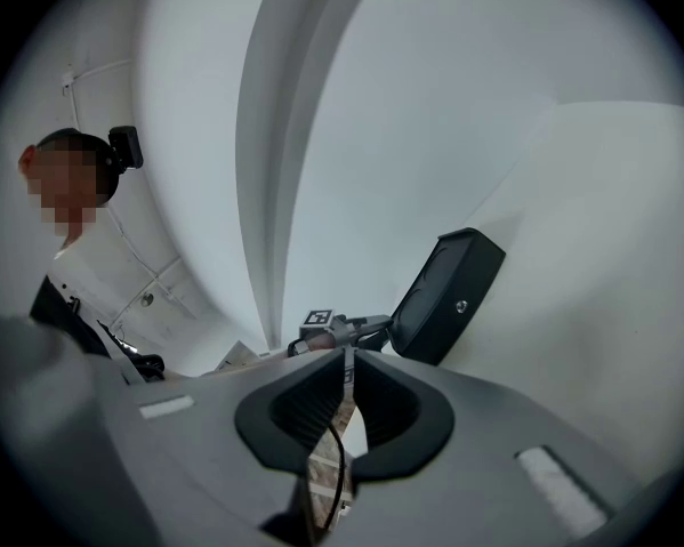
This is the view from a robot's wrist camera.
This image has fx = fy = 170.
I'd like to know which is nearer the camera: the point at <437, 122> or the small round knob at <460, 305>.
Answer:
The small round knob at <460, 305> sits closer.
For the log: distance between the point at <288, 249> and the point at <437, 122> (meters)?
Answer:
About 0.768 m.
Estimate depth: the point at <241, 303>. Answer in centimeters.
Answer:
It's roughly 140.1 cm from the lens.
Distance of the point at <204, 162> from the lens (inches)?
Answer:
Approximately 19.1 in.
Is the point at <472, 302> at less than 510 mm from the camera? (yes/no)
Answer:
Yes.
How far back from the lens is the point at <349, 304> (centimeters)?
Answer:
Somewhere near 91.0 cm.
